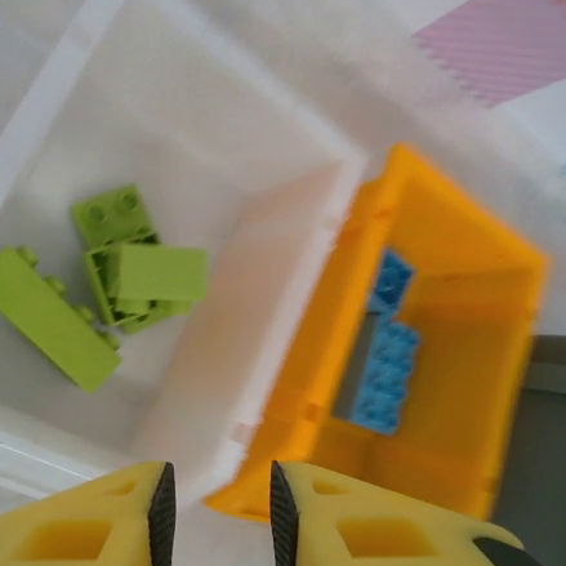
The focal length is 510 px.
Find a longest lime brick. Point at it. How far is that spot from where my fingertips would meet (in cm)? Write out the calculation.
Where the fingertips would meet: at (223, 488), depth ≈ 9.3 cm
Longest lime brick: at (47, 319), depth ≈ 19.4 cm
Forward = object depth − fingertip depth = 19.4 − 9.3 = 10.1 cm
Right of the fingertips ≈ -6.7 cm
Down from the fingertips ≈ -2.7 cm
Distance = √(forward² + right² + down²) = √(10.1² + (-6.7)² + (-2.7)²) = 12.4 cm
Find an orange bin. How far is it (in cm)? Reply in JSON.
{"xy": [311, 360], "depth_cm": 20.4}
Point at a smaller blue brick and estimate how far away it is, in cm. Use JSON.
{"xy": [393, 279], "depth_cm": 28.5}
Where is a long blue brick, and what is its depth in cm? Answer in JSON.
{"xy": [382, 373], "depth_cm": 28.6}
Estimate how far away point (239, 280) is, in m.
0.229
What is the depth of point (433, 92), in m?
0.339
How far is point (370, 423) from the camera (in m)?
0.282
